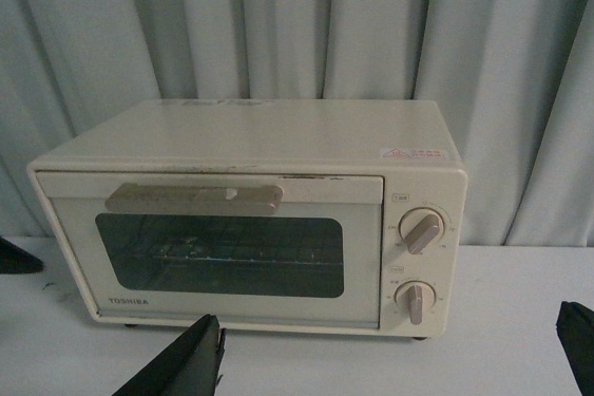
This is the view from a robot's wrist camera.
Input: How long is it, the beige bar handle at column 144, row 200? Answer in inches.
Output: Roughly 5.2 in at its longest.
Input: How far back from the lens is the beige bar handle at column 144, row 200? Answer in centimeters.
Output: 31.8 cm or so.
